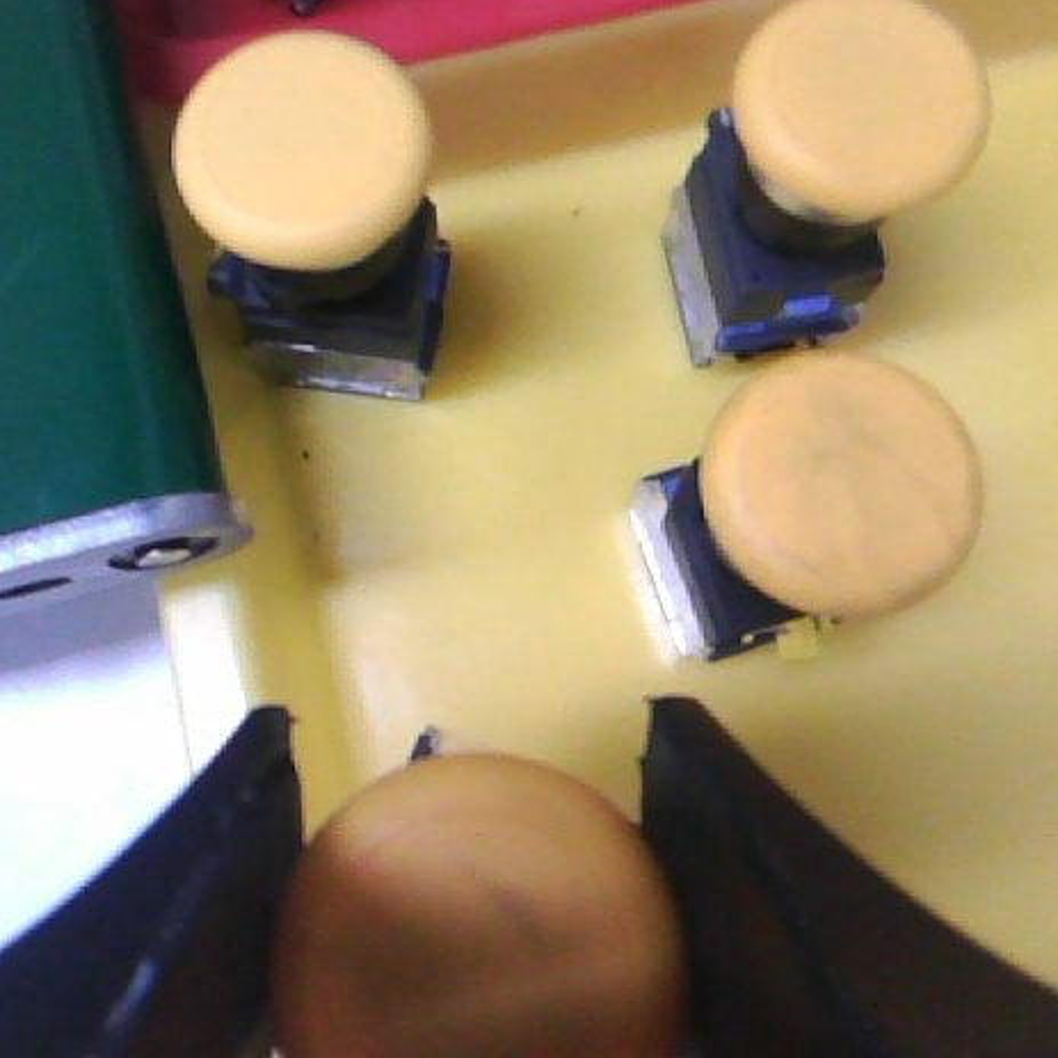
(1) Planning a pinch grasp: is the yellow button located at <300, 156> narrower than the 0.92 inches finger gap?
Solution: No.
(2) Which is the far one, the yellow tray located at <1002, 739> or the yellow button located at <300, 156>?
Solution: The yellow tray.
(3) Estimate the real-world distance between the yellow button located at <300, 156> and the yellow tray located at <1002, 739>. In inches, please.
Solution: 6.7 inches.
